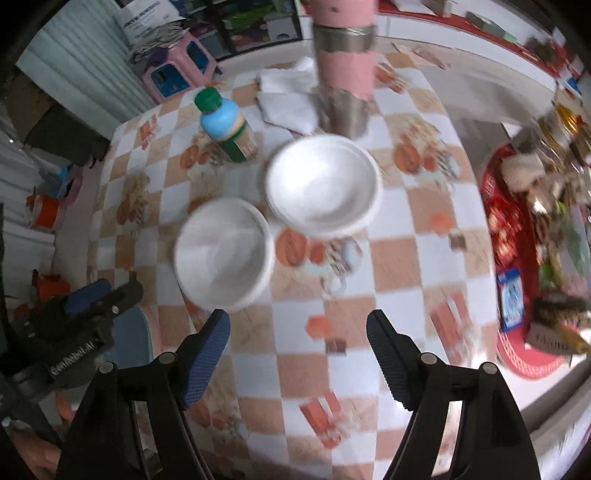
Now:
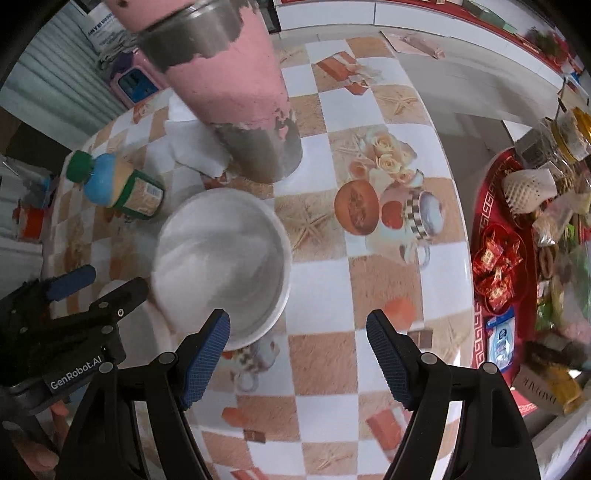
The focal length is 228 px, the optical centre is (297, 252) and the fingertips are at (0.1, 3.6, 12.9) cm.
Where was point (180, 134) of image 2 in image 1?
[276, 102]
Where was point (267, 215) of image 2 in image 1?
[364, 153]
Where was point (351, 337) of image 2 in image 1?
[414, 241]
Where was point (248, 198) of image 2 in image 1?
[348, 141]
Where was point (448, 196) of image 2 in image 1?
[462, 158]
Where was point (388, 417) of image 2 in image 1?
[446, 312]
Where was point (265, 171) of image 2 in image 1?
[350, 131]
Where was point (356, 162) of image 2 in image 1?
[403, 133]
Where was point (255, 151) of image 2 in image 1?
[350, 115]
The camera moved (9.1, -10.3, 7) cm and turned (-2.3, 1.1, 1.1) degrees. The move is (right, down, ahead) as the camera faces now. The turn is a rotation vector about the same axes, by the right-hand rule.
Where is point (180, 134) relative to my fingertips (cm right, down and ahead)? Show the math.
Same point in image 1: (276, 102)
Lens distortion: too large to triangulate
Depth by eye ≈ 20.2 cm
Right of the camera ≈ -13.0 cm
Down from the camera ≈ -13.0 cm
Offset = (right, down, depth) - fingertips = (-13.0, -13.0, 20.2) - (0.1, 3.6, 12.9) = (-13.1, -16.6, 7.3) cm
Between the fingers? no
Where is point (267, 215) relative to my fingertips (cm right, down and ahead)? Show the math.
Same point in image 1: (364, 153)
Lens distortion: too large to triangulate
Depth by eye ≈ 16.9 cm
Right of the camera = (x - centre x) * depth / focal length = (267 - 297) * 16.9 / 228 = -2.2 cm
Down from the camera = (y - centre y) * depth / focal length = (215 - 252) * 16.9 / 228 = -2.7 cm
Offset = (right, down, depth) - fingertips = (-2.2, -2.7, 16.9) - (0.1, 3.6, 12.9) = (-2.3, -6.3, 4.0) cm
Between the fingers? no
